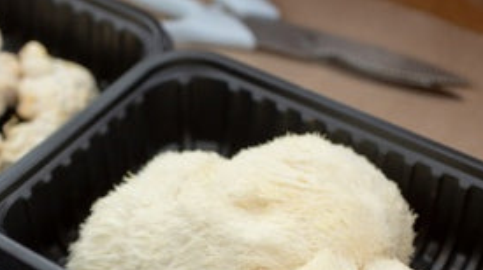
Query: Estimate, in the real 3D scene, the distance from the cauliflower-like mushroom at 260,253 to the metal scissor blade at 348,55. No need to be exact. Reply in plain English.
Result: About 16 cm.
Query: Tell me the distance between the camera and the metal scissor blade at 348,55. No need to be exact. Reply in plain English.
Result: Depth: 64 cm.
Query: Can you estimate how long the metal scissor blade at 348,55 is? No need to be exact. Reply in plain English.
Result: Probably 10 cm.
